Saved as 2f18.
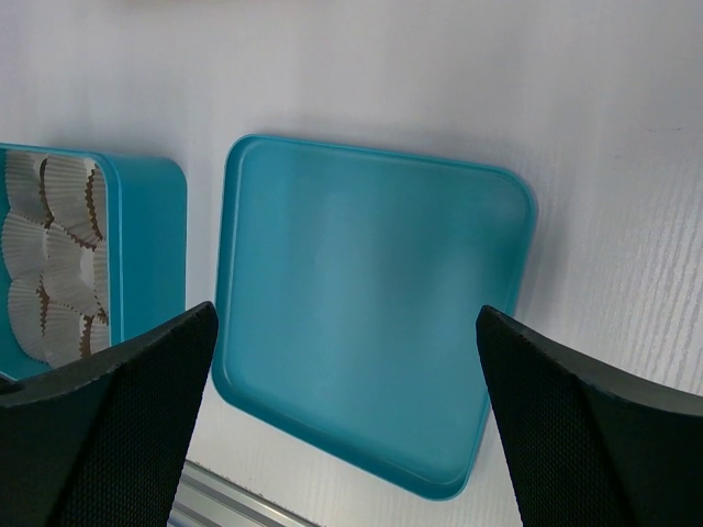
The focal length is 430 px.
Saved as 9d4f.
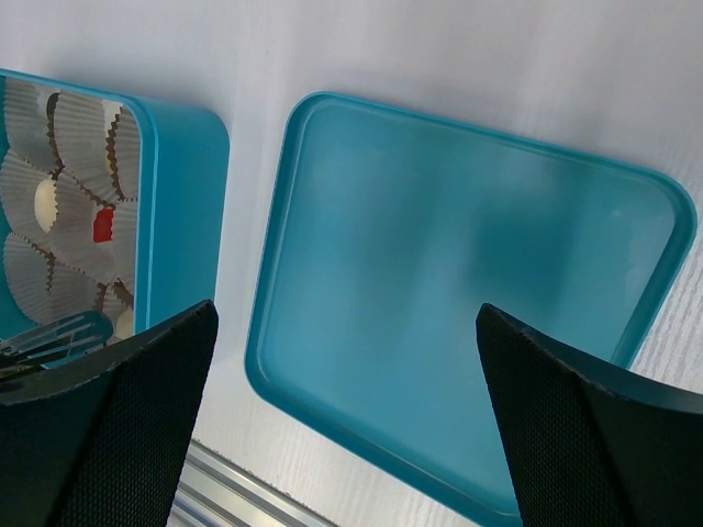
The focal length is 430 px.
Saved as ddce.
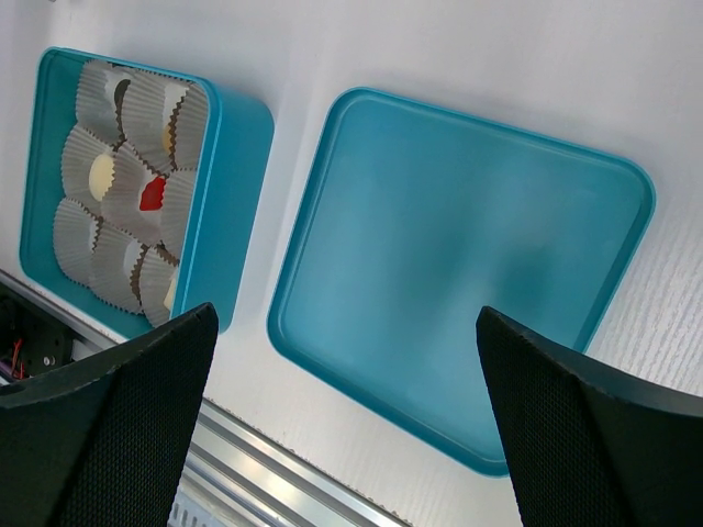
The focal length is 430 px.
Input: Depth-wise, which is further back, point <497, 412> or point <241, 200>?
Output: Between point <497, 412> and point <241, 200>, the greater distance from the camera belongs to point <241, 200>.
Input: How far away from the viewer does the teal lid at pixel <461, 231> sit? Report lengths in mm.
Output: The depth of the teal lid at pixel <461, 231> is 248 millimeters.
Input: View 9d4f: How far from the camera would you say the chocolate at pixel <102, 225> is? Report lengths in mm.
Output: The camera is separated from the chocolate at pixel <102, 225> by 300 millimeters.
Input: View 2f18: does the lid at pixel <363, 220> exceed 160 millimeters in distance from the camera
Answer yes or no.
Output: Yes.
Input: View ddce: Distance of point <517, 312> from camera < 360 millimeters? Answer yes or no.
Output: Yes.
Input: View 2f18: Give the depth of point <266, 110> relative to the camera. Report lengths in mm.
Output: Point <266, 110> is at a depth of 266 millimeters.
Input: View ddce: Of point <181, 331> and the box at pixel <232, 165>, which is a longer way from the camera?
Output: Seen from the camera, of point <181, 331> and the box at pixel <232, 165> the further one is the box at pixel <232, 165>.
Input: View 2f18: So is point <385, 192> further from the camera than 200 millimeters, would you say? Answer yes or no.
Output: Yes.
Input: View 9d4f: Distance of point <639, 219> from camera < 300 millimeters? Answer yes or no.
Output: Yes.
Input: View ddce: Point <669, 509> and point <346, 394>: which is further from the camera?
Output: Of the pair point <669, 509> and point <346, 394>, the one farther out is point <346, 394>.
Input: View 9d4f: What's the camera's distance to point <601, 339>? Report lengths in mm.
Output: The z-distance from the camera to point <601, 339> is 187 millimeters.
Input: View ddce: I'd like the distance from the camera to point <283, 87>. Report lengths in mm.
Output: Along the camera's viewing axis, point <283, 87> is 294 millimeters out.
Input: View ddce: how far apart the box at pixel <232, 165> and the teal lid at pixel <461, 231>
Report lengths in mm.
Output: The teal lid at pixel <461, 231> lies at a distance from the box at pixel <232, 165> of about 148 millimeters.
